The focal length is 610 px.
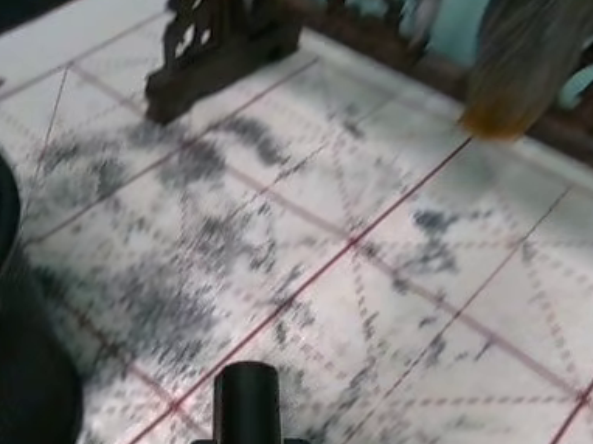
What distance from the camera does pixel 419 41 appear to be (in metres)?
0.232

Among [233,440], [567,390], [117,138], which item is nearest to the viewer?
[233,440]

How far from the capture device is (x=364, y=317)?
0.756ft

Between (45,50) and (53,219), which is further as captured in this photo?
(45,50)

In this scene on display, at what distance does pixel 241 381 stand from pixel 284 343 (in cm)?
5.5

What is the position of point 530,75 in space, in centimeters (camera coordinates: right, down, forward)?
(6.7, -4.2, 19.0)

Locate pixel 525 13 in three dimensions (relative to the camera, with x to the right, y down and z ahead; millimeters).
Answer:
(62, -57, 179)

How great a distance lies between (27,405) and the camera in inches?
6.07

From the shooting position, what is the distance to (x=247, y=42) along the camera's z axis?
0.313m

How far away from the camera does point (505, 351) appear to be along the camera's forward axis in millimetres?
225

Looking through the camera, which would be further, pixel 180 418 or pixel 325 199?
pixel 325 199

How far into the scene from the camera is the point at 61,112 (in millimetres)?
302

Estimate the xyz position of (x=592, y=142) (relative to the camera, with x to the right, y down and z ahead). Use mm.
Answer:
(97, -26, 216)

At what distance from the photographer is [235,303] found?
0.753 ft

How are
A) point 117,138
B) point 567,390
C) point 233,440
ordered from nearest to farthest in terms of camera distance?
point 233,440
point 567,390
point 117,138

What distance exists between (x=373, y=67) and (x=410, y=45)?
109mm

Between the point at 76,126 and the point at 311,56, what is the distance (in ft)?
0.441

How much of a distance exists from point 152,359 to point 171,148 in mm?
115

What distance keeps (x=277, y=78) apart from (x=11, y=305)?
0.736ft

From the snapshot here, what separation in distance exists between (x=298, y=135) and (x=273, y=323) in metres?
0.110

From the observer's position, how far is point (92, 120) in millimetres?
299

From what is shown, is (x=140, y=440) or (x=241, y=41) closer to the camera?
(x=140, y=440)

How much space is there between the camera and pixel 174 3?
10.67 inches
